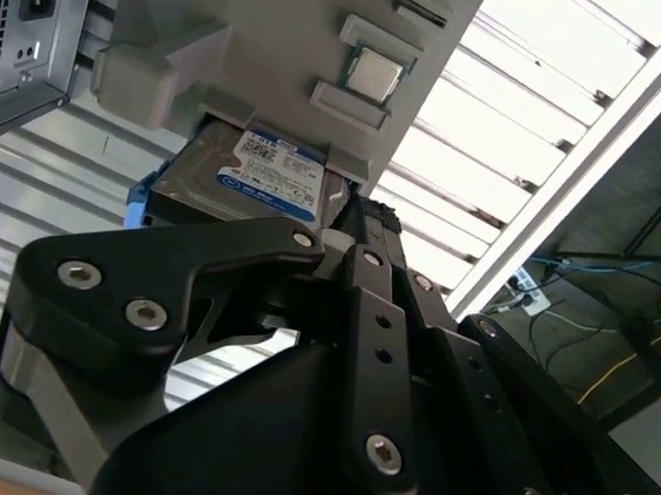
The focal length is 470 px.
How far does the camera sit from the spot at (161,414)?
7.0 cm
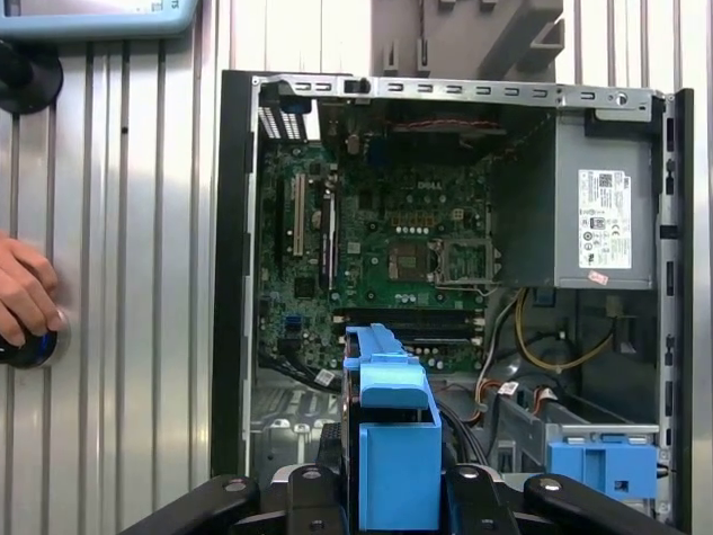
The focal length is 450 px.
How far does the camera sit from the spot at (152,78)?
50.1 cm
